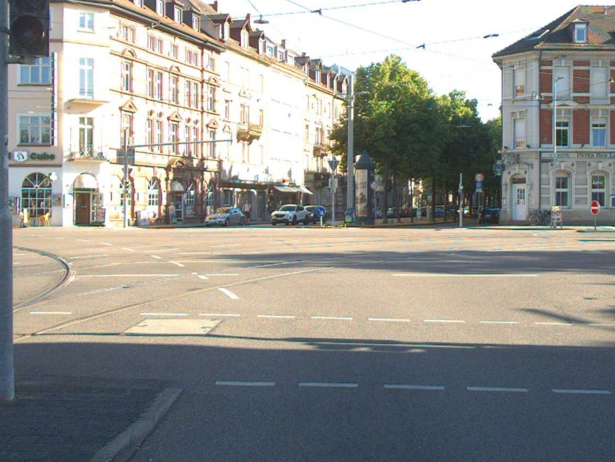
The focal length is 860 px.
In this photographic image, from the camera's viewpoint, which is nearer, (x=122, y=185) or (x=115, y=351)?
(x=115, y=351)

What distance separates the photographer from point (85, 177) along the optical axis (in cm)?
5821

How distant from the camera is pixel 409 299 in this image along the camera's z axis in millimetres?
12780

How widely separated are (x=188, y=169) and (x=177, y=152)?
2.14m

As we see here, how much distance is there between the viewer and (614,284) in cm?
1507

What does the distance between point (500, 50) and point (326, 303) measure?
5044 cm

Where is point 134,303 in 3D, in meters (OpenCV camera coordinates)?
(-2.36, 0.94, 12.06)

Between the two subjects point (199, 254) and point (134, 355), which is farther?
point (199, 254)

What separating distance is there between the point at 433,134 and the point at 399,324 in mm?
59851

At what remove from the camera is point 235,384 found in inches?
281

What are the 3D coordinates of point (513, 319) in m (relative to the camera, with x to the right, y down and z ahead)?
(2.62, 1.07, 10.92)

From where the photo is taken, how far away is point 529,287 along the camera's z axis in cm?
1460

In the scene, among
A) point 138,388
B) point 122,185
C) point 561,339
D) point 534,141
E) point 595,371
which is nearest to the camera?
point 138,388

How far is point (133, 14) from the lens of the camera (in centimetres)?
6140

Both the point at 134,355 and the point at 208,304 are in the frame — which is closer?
the point at 134,355

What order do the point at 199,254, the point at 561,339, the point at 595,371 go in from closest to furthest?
1. the point at 595,371
2. the point at 561,339
3. the point at 199,254

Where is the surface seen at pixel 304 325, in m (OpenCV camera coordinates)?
(-0.04, 1.04, 10.03)

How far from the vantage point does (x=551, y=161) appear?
56878 millimetres

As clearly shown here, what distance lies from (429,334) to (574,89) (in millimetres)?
50930

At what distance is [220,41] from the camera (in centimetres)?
7661

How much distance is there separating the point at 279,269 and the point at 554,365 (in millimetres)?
9865

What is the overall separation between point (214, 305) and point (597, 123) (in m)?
50.5

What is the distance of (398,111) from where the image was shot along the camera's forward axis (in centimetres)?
6923
